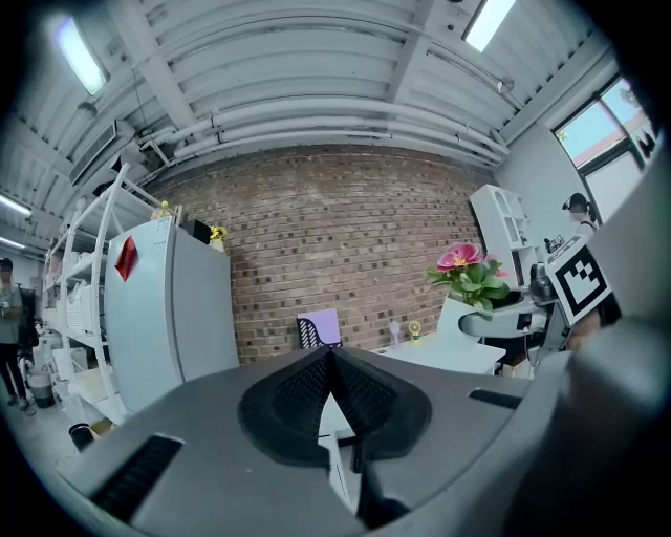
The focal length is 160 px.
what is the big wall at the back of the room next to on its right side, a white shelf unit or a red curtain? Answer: a white shelf unit
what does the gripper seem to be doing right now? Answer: nothing yet, its jaws look empty
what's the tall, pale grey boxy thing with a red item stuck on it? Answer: it looks like a fridge.
How far does the camera sit from the flowers @ (469,275)? Report lengths in centimetres. Round it. Answer: 17 centimeters.
